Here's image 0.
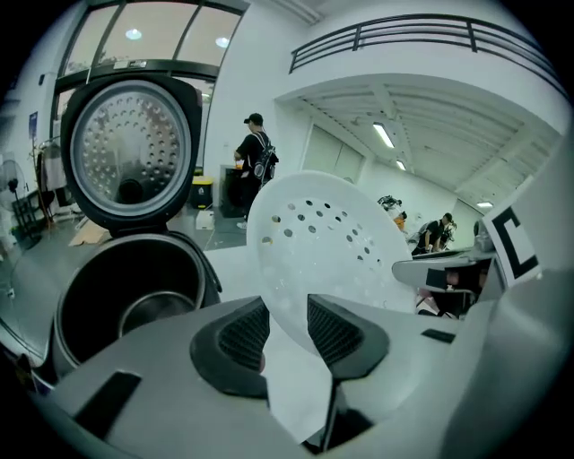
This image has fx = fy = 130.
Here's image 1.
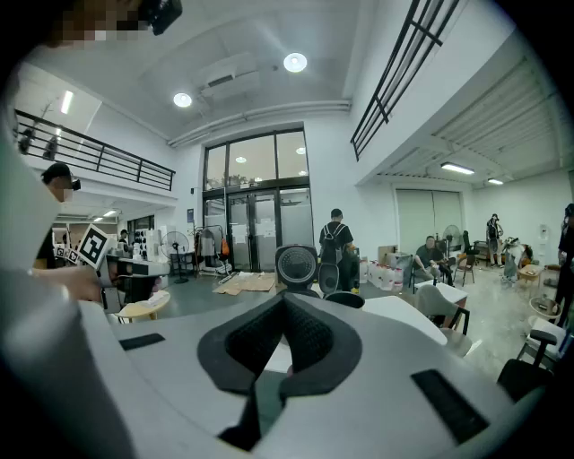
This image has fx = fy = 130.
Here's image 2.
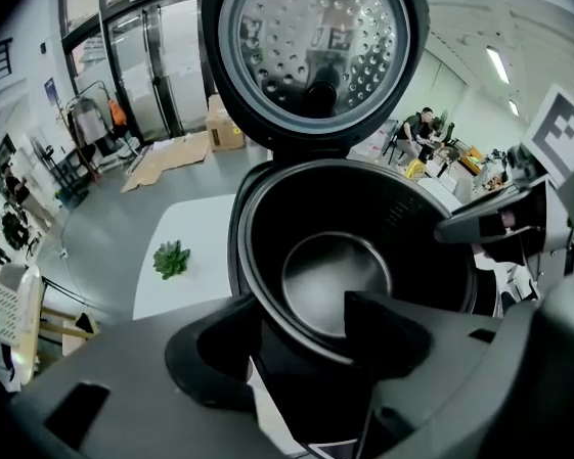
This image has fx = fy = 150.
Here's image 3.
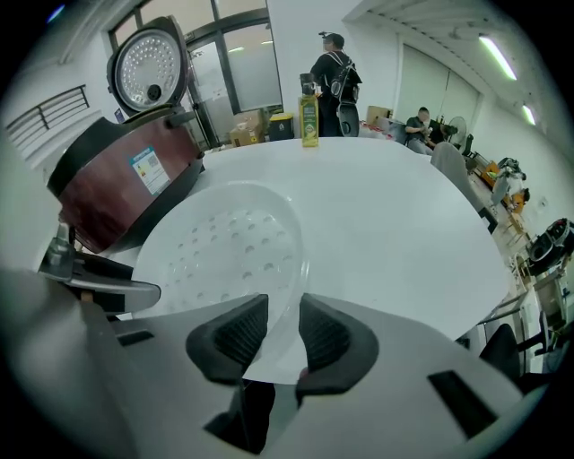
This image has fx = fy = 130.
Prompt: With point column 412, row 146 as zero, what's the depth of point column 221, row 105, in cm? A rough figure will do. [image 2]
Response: -26 cm

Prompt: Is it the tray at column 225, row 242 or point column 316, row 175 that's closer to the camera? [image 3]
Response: The tray at column 225, row 242

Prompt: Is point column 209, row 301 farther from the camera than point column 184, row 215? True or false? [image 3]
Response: False

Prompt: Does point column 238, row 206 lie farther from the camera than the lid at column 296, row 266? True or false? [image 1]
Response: True

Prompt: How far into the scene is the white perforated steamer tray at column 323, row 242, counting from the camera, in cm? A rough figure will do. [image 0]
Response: 15 cm

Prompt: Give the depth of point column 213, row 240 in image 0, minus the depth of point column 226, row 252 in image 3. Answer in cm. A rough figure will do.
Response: 151 cm

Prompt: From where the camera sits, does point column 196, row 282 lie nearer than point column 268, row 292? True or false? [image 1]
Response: False

